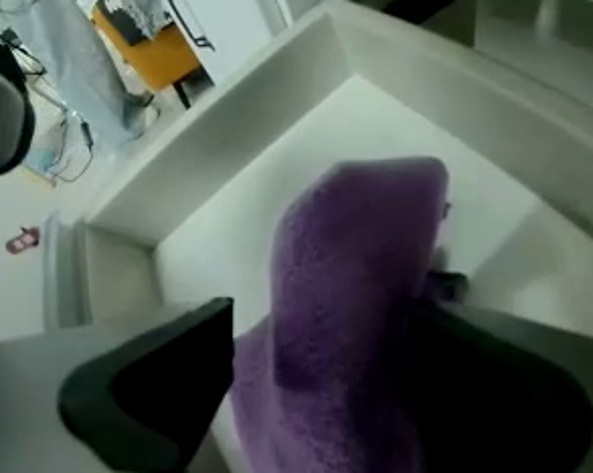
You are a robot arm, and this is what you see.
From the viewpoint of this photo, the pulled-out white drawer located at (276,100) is 0.177 m away.
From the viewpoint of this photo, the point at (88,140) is 1.429 m away.
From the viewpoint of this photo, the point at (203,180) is 0.197 m away.
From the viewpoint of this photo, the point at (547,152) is 0.095 m away.
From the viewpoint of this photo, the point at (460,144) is 0.146 m away.
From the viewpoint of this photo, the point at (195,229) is 0.209 m away.
